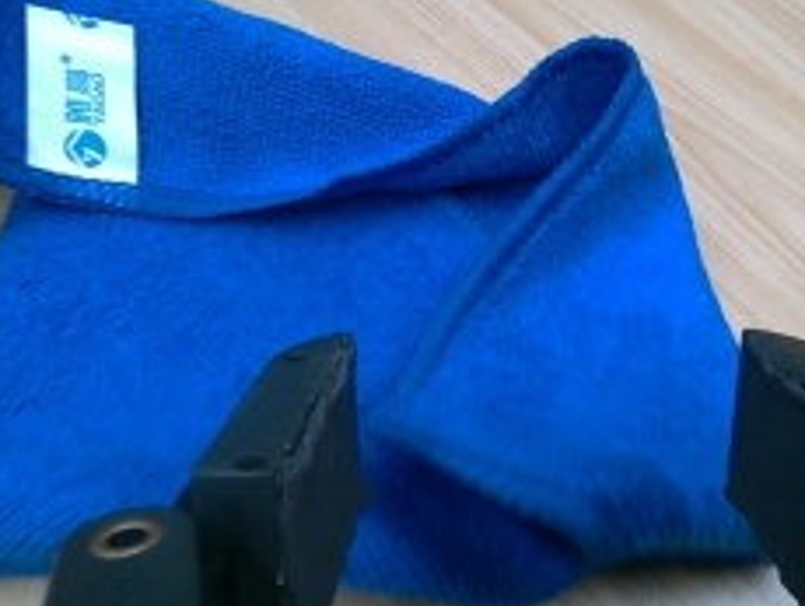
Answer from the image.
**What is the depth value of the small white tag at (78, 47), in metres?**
The camera is 0.160 metres from the small white tag at (78, 47).

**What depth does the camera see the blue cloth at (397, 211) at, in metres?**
About 0.178 metres from the camera.

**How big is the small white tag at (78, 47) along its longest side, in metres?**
0.035 metres or so.

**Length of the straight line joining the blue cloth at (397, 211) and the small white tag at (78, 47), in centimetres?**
Estimated: 7.5 centimetres.

